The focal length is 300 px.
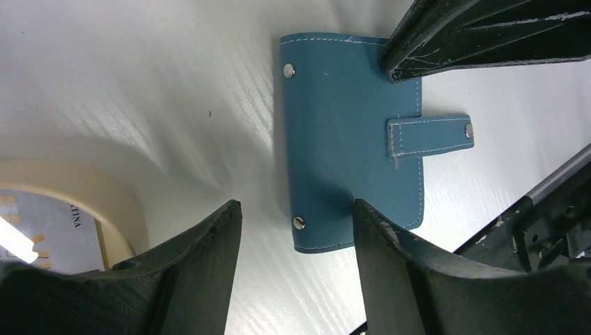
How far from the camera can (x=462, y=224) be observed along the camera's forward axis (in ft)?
0.722

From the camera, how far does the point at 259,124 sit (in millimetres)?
153

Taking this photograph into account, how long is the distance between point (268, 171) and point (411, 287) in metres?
0.103

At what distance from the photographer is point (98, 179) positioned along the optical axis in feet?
0.410

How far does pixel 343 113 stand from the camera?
14.6 centimetres

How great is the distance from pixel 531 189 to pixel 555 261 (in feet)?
0.236

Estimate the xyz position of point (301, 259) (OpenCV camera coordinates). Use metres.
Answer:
(0.001, 0.054, 0.180)

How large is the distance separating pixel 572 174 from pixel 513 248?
81mm

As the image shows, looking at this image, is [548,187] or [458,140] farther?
[548,187]

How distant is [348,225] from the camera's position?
15.8 centimetres

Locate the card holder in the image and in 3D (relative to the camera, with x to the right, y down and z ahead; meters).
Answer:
[352,139], at (0.026, -0.014, 0.150)

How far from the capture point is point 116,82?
0.128 meters

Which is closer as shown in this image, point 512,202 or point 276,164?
point 276,164

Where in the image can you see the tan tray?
(83,192)

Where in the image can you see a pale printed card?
(59,234)

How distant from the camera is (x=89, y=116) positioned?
12.8cm

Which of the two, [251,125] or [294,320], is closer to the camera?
[251,125]

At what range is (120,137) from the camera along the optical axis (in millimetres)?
133

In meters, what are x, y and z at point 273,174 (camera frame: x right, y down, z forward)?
(-0.014, 0.003, 0.162)

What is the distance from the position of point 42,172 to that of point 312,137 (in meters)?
0.107
